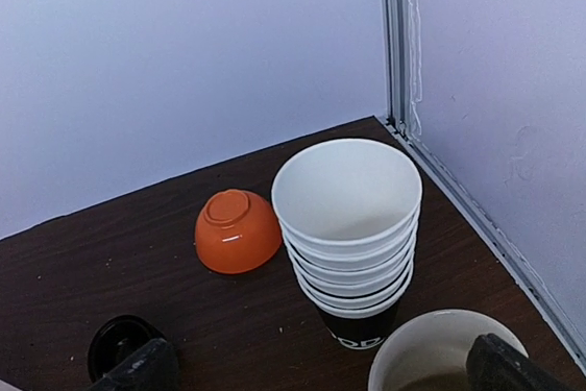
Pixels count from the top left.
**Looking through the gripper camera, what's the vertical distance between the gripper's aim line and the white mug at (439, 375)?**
Down 5.9 in.

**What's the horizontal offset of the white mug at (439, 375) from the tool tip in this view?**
Right 3.7 in.

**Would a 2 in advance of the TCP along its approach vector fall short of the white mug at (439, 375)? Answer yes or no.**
Yes.

